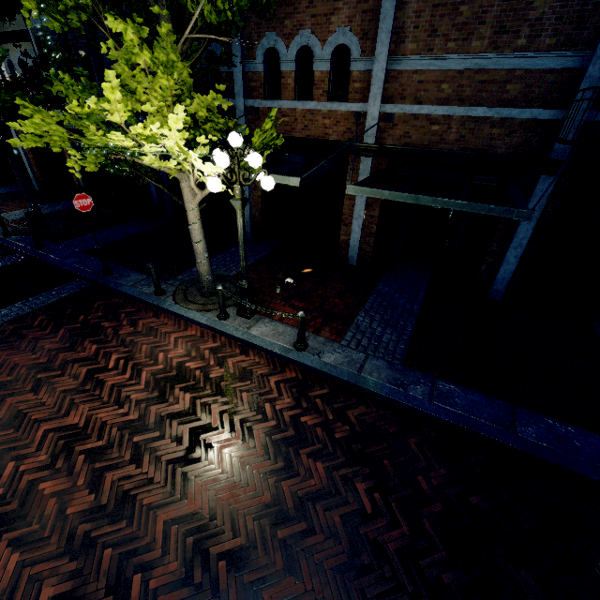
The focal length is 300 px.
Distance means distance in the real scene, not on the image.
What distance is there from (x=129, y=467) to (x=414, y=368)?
4.89 meters

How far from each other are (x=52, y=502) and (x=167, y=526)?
1.51m

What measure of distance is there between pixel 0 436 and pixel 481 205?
8104 millimetres

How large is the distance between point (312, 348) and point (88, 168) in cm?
493

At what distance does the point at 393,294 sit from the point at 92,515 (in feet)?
23.4

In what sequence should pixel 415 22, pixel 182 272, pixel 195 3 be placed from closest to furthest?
pixel 195 3 → pixel 415 22 → pixel 182 272

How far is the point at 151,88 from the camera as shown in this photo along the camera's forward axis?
15.1 ft

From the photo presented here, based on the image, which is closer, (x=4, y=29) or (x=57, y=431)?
(x=57, y=431)

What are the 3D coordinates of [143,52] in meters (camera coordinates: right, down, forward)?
(-2.18, -3.45, 4.19)

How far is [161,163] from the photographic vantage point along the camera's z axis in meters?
4.93

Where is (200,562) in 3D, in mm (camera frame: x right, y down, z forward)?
(-1089, 2859, 3273)

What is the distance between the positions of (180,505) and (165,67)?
19.6ft

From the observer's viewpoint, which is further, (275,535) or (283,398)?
(283,398)

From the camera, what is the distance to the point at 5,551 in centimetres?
328

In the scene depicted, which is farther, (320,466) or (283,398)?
(283,398)

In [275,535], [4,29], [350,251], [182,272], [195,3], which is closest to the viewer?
[275,535]

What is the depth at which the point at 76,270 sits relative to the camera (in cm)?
841

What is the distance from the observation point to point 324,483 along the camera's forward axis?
401 centimetres

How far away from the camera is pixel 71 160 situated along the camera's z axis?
465cm

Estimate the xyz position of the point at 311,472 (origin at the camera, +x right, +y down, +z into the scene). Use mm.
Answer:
(161, 2374, 4117)

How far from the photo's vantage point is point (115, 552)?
331cm

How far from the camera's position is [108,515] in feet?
11.9

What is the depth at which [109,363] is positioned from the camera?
5.70 metres
